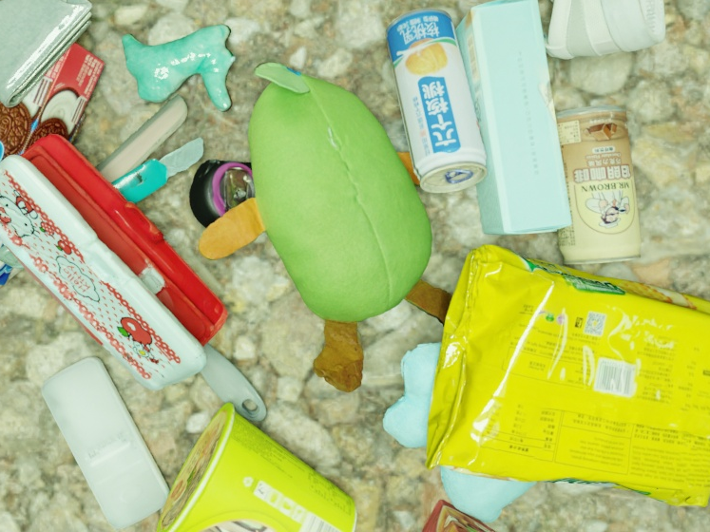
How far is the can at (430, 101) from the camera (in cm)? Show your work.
Opposite edges: (418, 11), (455, 191)
Physical size ≈ 14.0 cm
Size in pixels = √((455 - 418)² + (191 - 11)²) = 184 px
Focal length ≈ 870 px
Distance from the camera = focal length · physical size / size in pixels = 870 · 14.0 / 184 = 66.2 cm
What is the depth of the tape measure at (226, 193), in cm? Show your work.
Opposite edges: (207, 160), (207, 227)
Physical size ≈ 5.3 cm
Size in pixels = 227 - 160 = 67 px
Distance from the camera = focal length · physical size / size in pixels = 870 · 5.3 / 67 = 68.8 cm
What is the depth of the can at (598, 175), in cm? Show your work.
Opposite edges: (589, 107), (599, 263)
Physical size ≈ 12.0 cm
Size in pixels = √((599 - 589)² + (263 - 107)²) = 156 px
Distance from the camera = focal length · physical size / size in pixels = 870 · 12.0 / 156 = 66.9 cm
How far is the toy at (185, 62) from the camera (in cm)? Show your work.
Opposite edges: (125, 60), (234, 60)
Physical size ≈ 8.9 cm
Size in pixels = 234 - 125 = 109 px
Distance from the camera = focal length · physical size / size in pixels = 870 · 8.9 / 109 = 71.0 cm
